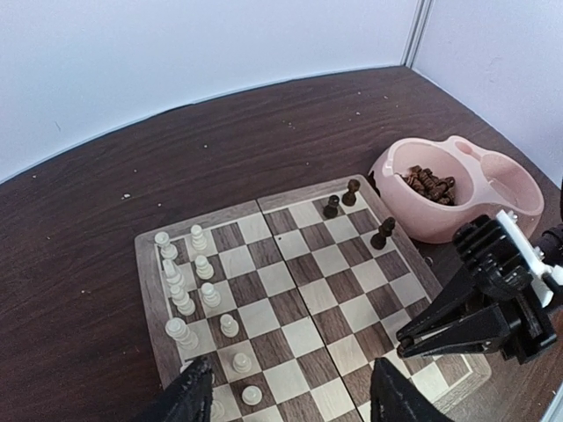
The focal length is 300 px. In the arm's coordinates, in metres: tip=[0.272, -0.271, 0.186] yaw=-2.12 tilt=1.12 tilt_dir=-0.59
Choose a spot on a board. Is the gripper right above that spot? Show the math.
Board: at (319, 302)
Spot straight below the gripper: (276, 402)
Offset right in the picture ≈ 0.037 m
Offset up in the picture ≈ 0.091 m
Picture right, in the arm's axes = (cos(yaw), sin(yaw)) = (cos(-2.12), sin(-2.12)) = (-0.522, -0.853)
Picture up, in the arm's axes = (-sin(yaw), cos(yaw)) = (0.853, -0.522)
Move = offset right × picture right + offset up × picture up = 0.037 × (-0.522, -0.853) + 0.091 × (0.853, -0.522) = (0.058, -0.079) m
New position = tip + move = (0.272, -0.271) + (0.058, -0.079) = (0.330, -0.350) m
Distance to move = √(0.058² + (-0.079)²) = 0.098 m
Lined up (within 0.02 m)? 0.098 ≥ 0.02, so no
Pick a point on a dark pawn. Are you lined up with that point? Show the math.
Dark pawn: at (331, 210)
Spot straight below the gripper: (276, 402)
Offset right in the picture ≈ 0.053 m
Offset up in the picture ≈ 0.193 m
Picture right, in the arm's axes = (cos(yaw), sin(yaw)) = (cos(-2.12), sin(-2.12)) = (-0.522, -0.853)
Picture up, in the arm's axes = (-sin(yaw), cos(yaw)) = (0.853, -0.522)
Move = offset right × picture right + offset up × picture up = 0.053 × (-0.522, -0.853) + 0.193 × (0.853, -0.522) = (0.137, -0.146) m
New position = tip + move = (0.272, -0.271) + (0.137, -0.146) = (0.409, -0.417) m
Distance to move = √(0.137² + (-0.146)²) = 0.200 m
Lined up (within 0.02 m)? 0.200 ≥ 0.02, so no
